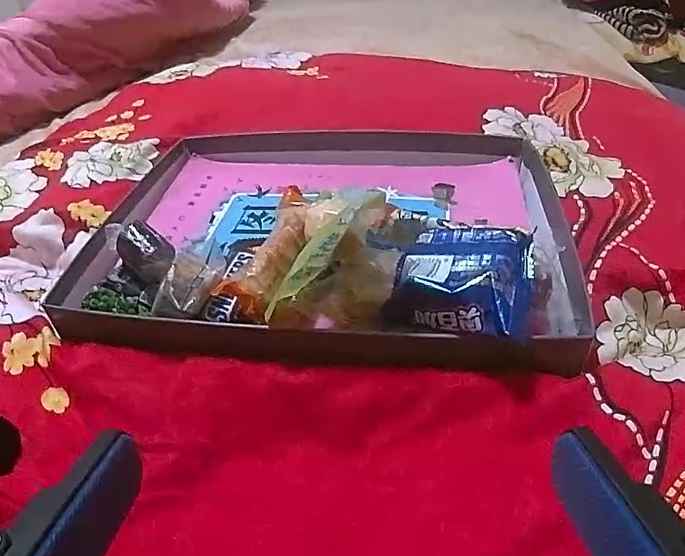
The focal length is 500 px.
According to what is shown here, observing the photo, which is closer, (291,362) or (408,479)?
(408,479)

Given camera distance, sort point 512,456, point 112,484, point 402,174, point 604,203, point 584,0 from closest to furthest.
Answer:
1. point 112,484
2. point 512,456
3. point 604,203
4. point 402,174
5. point 584,0

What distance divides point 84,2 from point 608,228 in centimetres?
85.3

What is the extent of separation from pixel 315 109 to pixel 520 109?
23.4cm

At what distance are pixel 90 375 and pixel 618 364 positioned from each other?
276mm

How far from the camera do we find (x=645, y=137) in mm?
452

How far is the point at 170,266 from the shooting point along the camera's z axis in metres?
0.263

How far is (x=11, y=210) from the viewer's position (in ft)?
1.282

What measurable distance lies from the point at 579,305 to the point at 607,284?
52mm

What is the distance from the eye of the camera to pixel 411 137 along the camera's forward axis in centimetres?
40.1

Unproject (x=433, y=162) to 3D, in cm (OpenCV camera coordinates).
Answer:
(7.5, -9.5, 40.1)

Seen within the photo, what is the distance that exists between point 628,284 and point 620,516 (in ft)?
0.776

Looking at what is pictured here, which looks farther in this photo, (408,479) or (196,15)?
(196,15)

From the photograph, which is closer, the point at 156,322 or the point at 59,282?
the point at 156,322

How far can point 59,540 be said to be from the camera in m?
0.067

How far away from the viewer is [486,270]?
21.6cm

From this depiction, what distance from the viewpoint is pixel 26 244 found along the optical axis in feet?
1.177

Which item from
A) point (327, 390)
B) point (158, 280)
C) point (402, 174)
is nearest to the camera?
point (327, 390)

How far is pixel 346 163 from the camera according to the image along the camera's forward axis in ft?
1.360

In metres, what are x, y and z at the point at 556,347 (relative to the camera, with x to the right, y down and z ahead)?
(0.099, 0.032, 0.215)

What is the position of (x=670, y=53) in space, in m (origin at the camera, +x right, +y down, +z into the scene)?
(1.039, -0.723, 1.225)

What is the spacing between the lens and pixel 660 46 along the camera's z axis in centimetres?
123.0

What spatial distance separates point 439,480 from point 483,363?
5.9 centimetres
